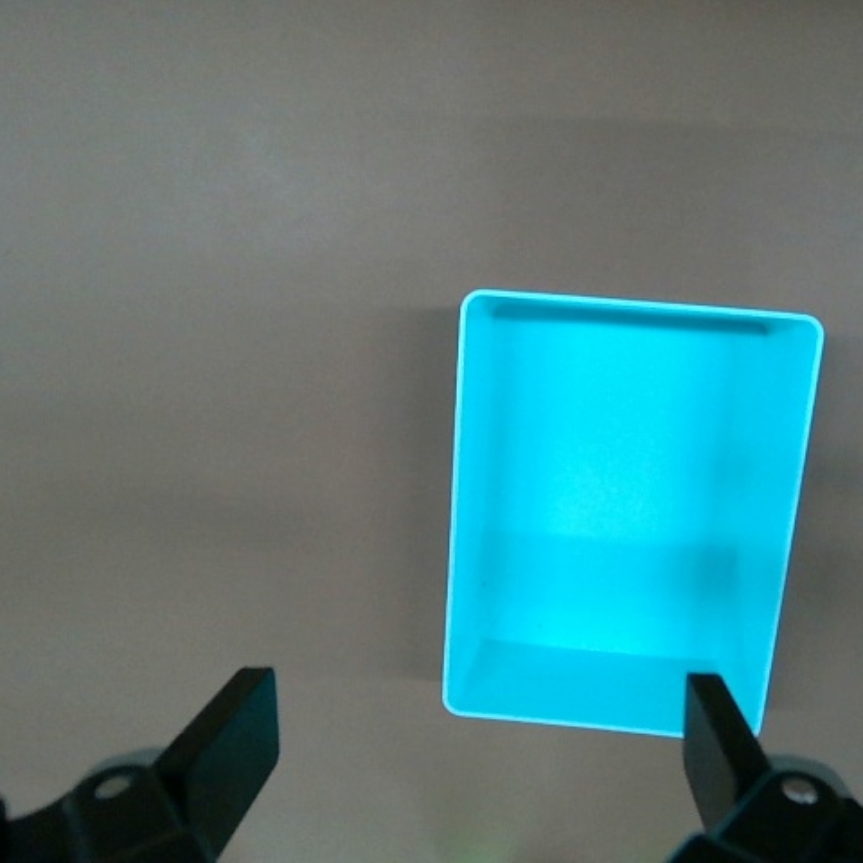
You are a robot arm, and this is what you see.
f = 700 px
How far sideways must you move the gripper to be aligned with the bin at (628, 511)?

right: 3.6 in

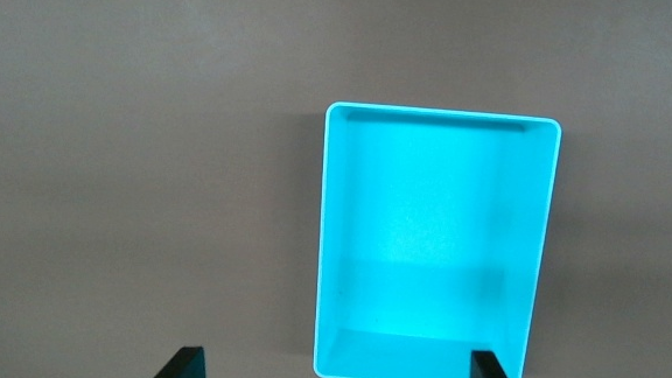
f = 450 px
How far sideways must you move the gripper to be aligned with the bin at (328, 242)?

left: 1.4 in

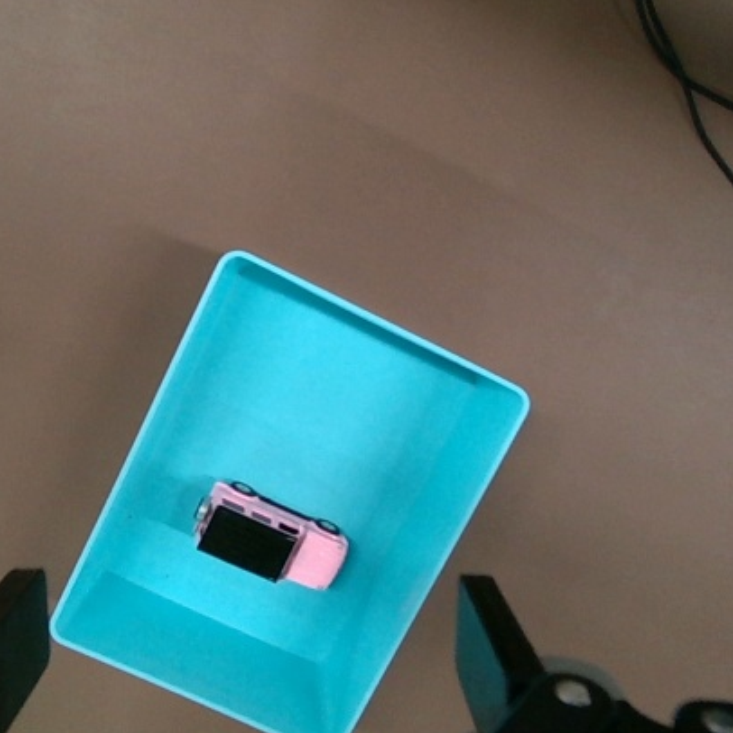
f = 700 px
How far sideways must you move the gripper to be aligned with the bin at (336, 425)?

right: 1.6 in

